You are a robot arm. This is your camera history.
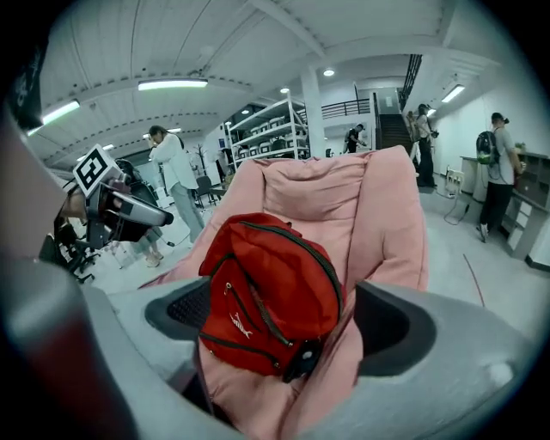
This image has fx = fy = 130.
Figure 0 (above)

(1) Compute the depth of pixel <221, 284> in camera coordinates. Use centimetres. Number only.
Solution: 27
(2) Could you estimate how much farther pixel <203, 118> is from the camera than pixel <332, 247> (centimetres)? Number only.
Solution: 316
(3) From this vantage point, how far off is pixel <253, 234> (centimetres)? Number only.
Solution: 24
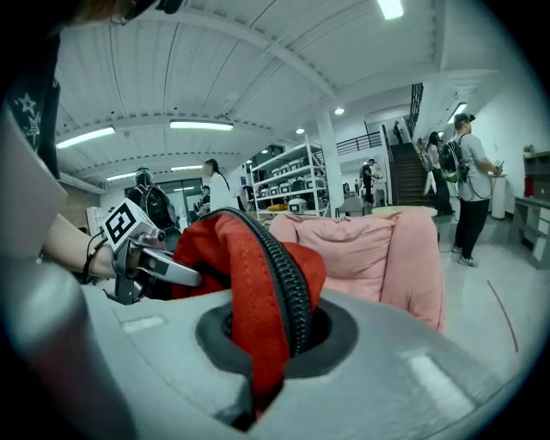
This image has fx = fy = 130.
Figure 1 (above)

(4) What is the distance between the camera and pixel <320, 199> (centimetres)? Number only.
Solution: 247
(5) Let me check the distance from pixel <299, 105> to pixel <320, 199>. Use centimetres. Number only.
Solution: 217
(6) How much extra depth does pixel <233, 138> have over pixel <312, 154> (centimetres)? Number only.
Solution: 124
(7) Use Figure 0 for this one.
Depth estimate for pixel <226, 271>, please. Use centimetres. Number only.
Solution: 27
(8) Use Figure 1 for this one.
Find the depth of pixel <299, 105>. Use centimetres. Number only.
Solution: 233
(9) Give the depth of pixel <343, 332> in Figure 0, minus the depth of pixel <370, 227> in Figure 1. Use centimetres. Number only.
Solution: -22
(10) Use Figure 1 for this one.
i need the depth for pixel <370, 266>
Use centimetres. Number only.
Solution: 37
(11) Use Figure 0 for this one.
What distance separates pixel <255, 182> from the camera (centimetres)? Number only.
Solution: 53
